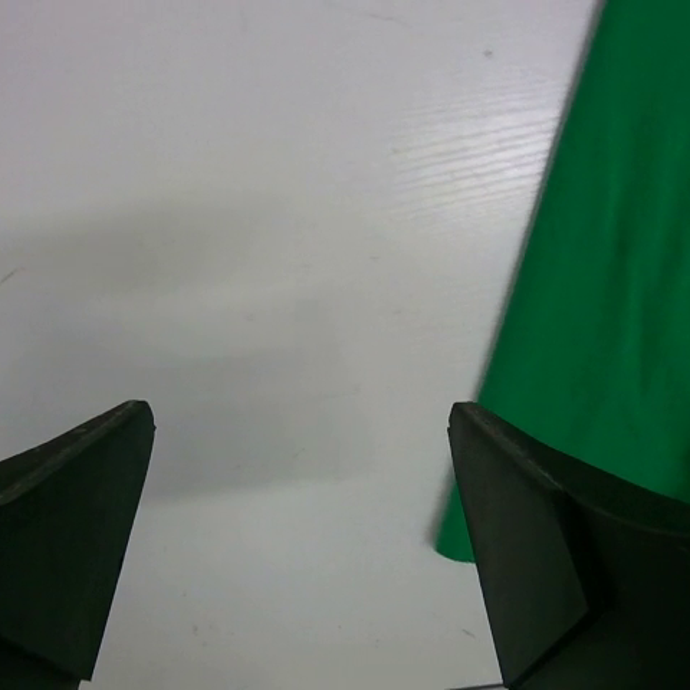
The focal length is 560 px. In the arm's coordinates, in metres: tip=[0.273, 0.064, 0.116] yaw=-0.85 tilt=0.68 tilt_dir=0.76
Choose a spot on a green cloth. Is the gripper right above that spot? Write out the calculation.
Green cloth: pixel (636, 360)
Going straight down, the gripper lands at: (317, 336)
Error right in the picture ≈ 0.149 m
Error up in the picture ≈ -0.011 m
Picture right, in the arm's axes = (cos(yaw), sin(yaw)) = (cos(-0.85), sin(-0.85)) = (0.660, -0.751)
Picture up, in the arm's axes = (-sin(yaw), cos(yaw)) = (0.751, 0.660)
Move = error right × picture right + error up × picture up = 0.149 × (0.660, -0.751) + (-0.011) × (0.751, 0.660) = (0.090, -0.119) m
Goal = tip + move = (0.273, 0.064) + (0.090, -0.119) = (0.363, -0.055) m
Length of the move = √(0.090² + (-0.119)²) = 0.149 m
Lined up (within 0.02 m)? 0.149 ≥ 0.02, so no
